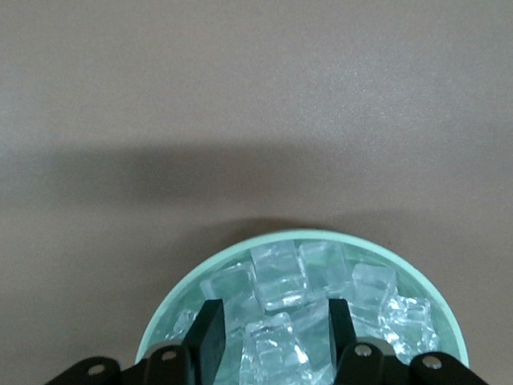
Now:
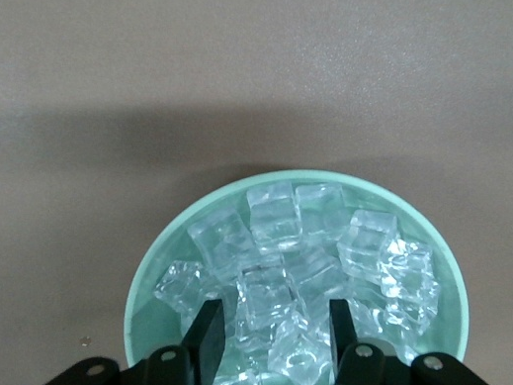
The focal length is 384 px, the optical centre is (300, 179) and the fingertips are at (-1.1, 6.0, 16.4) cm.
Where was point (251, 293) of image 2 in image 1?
[256, 349]
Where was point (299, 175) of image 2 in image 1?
[302, 236]
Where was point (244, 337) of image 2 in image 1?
out of view
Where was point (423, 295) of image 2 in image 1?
[423, 347]
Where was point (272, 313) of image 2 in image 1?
[275, 369]
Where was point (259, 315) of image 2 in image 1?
[263, 370]
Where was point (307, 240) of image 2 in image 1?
[311, 293]
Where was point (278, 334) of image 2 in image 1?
out of view
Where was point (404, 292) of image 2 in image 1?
[407, 348]
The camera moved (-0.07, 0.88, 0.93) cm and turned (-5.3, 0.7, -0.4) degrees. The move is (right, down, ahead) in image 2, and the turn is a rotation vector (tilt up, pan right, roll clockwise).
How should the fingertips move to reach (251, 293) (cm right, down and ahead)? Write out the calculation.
Same point in image 1: (256, 349)
Lens distortion: small, but the point shifts too little to triangulate reliably
Depth by eye ≈ 16.9 cm
Right of the camera = (x − centre x) × depth / focal length = (251 − 300) × 16.9 / 384 = -2.2 cm
Down from the camera = (y − centre y) × depth / focal length = (293 − 179) × 16.9 / 384 = 5.0 cm
From the fingertips = (right, down, depth) − fingertips = (-2.2, 5.0, 16.9) − (-1.1, 6.0, 16.4) = (-1.1, -1.0, 0.5) cm
Between the fingers? maybe
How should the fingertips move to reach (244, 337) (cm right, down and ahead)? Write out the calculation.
Same point in image 1: out of view, so can't triangulate
Depth by eye ≈ 17.2 cm
Right of the camera = (x − centre x) × depth / focal length = (244 − 300) × 17.2 / 384 = -2.5 cm
Down from the camera = (y − centre y) × depth / focal length = (337 − 179) × 17.2 / 384 = 7.1 cm
From the fingertips = (right, down, depth) − fingertips = (-2.5, 7.1, 17.2) − (-1.1, 6.0, 16.4) = (-1.4, 1.1, 0.8) cm
Between the fingers? maybe
